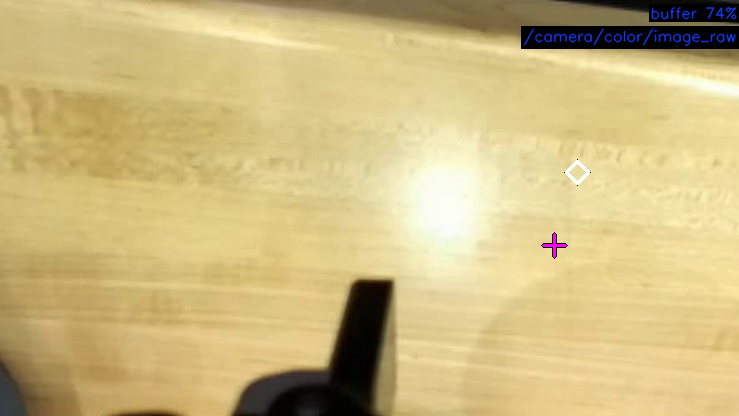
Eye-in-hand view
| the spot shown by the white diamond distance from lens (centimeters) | 25.6 |
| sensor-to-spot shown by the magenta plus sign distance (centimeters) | 27.1 |
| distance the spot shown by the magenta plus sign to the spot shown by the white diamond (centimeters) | 2.7 |
